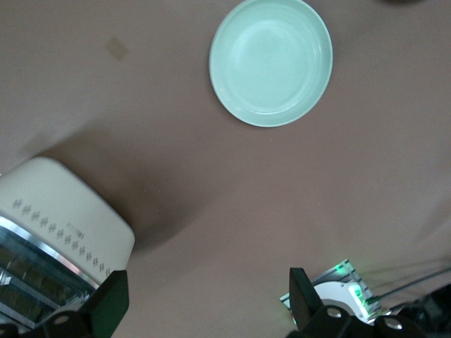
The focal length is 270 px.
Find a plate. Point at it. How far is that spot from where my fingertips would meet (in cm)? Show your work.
Where the fingertips would meet: at (210, 275), depth ≈ 16.4 cm
Plate: at (271, 49), depth ≈ 44.3 cm
Forward = object depth - fingertip depth = 44.3 - 16.4 = 27.9 cm
Right of the fingertips ≈ 8.2 cm
Down from the fingertips ≈ -26.2 cm
Total distance = sqrt(forward^2 + right^2 + down^2) = sqrt(27.9^2 + 8.2^2 + (-26.2)^2) = 39.1 cm
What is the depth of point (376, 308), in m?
0.73
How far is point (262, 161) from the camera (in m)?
0.53
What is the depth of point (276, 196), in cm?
56.2
